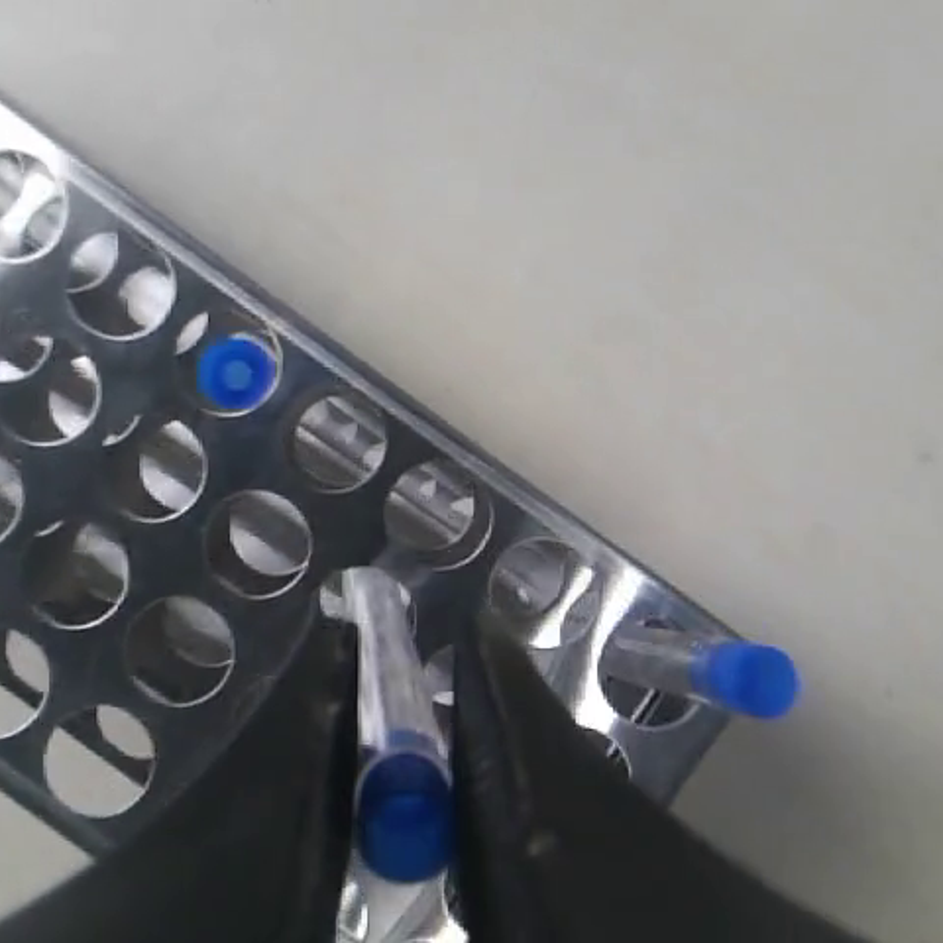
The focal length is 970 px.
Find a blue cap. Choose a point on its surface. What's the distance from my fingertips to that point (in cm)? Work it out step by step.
Where the fingertips would meet: pixel (409, 688), depth ≈ 12.0 cm
Blue cap: pixel (751, 678), depth ≈ 15.6 cm
Forward = object depth − fingertip depth = 15.6 − 12.0 = 3.6 cm
Right of the fingertips ≈ 5.5 cm
Down from the fingertips ≈ 0.8 cm
Distance = √(forward² + right² + down²) = √(3.6² + 5.5² + 0.8²) = 6.6 cm
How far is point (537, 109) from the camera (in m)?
0.280
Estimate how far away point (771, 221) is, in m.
0.280
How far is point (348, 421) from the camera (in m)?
0.193
